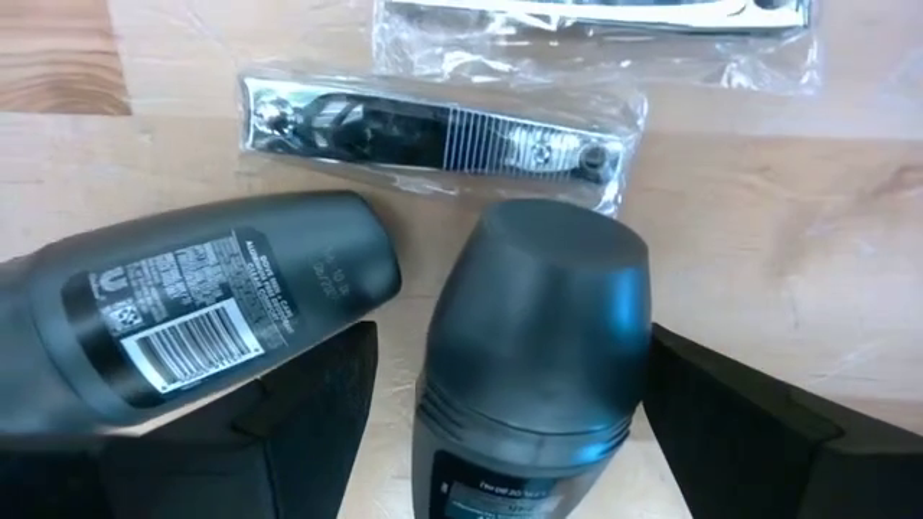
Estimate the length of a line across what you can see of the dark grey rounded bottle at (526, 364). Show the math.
Physical size ≈ 4.1 cm
Endpoints: (428, 351), (642, 380)
Apparent size = sqrt((642 - 428)^2 + (380 - 351)^2) = 216 px
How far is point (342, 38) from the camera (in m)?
0.10
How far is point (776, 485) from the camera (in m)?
0.06
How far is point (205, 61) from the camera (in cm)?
10.6
